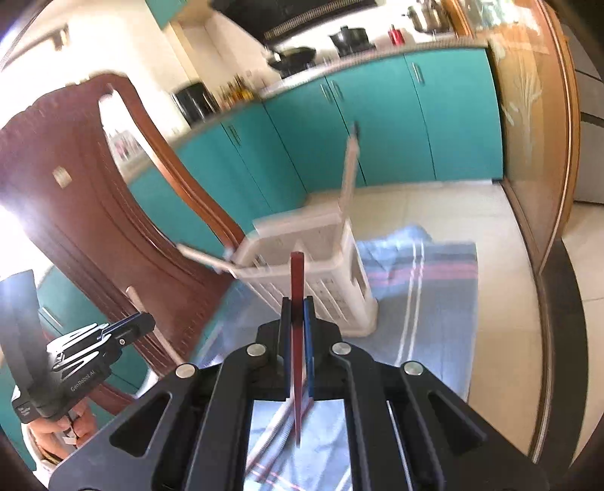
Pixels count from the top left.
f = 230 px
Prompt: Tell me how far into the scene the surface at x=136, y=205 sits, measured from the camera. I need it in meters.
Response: 0.303 meters.

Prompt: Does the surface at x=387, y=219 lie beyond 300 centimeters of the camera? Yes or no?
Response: No.

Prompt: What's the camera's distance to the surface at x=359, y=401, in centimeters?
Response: 5.1 centimeters.

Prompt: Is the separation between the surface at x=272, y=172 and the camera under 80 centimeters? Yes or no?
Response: No.

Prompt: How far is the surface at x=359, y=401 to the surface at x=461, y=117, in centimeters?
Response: 126.6 centimeters.

